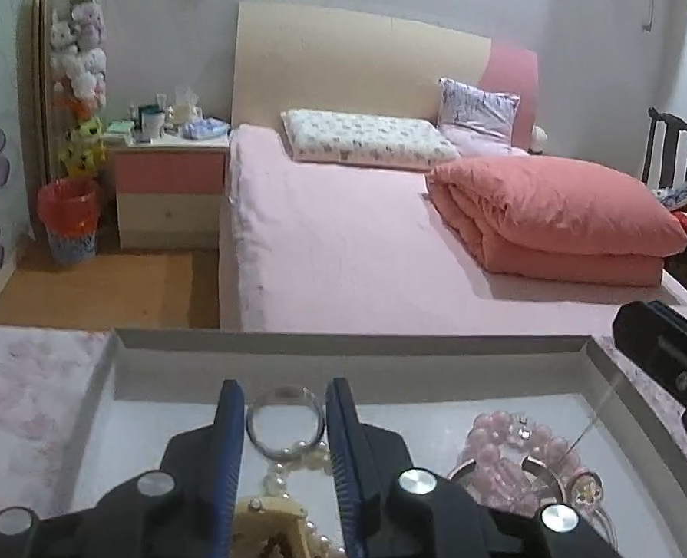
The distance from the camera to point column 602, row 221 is 109.4 cm.
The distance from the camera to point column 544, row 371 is 31.0 cm.
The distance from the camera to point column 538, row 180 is 114.3 cm.
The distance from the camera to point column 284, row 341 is 26.8 cm.
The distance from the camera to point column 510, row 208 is 106.3 cm.
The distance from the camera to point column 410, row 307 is 96.6 cm.
